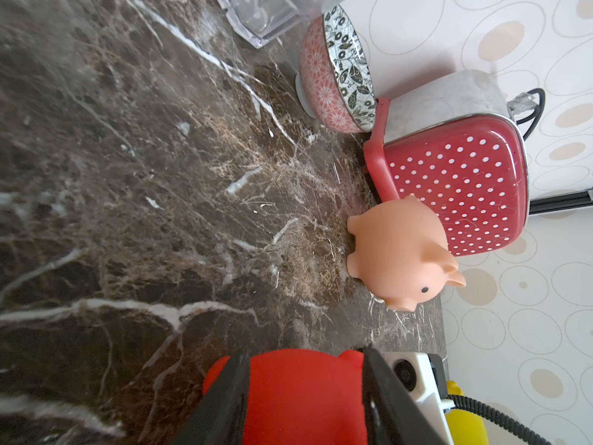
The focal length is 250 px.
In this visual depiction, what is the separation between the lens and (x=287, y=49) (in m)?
0.266

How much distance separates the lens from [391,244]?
0.260 meters

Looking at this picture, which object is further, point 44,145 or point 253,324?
point 253,324

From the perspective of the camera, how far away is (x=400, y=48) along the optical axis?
1.332 feet

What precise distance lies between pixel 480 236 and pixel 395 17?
34.5cm

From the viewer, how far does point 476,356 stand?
2.271 feet

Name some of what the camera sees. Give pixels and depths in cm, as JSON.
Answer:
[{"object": "yellow piggy bank", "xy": [465, 423], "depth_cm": 29.5}, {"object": "pale pink piggy bank", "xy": [398, 250], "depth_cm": 25.4}]

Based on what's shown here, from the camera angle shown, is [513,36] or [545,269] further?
[545,269]

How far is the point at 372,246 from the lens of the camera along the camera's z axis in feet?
0.906

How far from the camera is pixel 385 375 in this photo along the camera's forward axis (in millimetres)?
78

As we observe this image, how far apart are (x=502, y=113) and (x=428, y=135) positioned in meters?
0.084

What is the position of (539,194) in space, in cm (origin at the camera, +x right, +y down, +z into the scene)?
(69.9, -7.6, 69.2)

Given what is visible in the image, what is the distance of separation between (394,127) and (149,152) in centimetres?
34.4

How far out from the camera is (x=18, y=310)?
9.2 centimetres

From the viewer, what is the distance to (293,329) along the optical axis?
0.205 meters

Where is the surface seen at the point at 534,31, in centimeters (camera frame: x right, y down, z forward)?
(35.9, -27.0, 36.4)

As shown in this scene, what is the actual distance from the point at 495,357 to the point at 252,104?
0.863 metres

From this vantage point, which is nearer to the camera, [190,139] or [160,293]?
[160,293]
